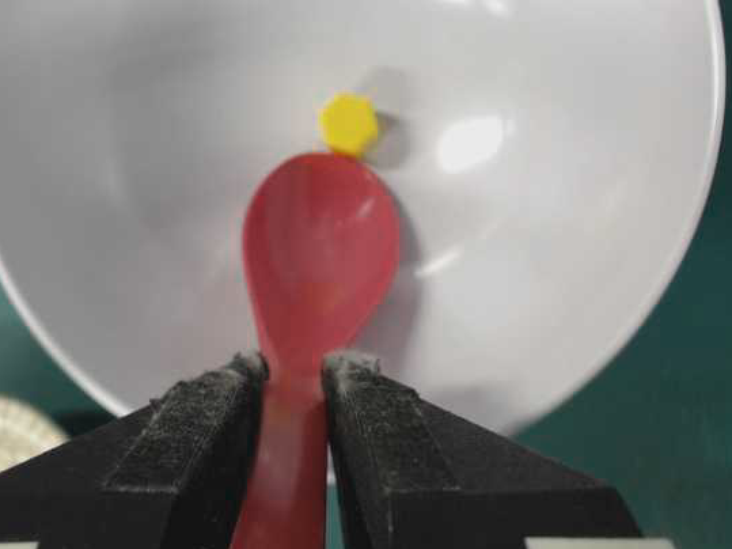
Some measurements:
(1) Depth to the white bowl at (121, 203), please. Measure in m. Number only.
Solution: 0.21
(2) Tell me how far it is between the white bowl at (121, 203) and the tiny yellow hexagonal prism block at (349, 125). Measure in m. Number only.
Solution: 0.06
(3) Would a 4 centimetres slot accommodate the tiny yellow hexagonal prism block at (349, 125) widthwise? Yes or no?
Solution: Yes
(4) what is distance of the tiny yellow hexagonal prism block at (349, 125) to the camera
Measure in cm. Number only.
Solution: 21
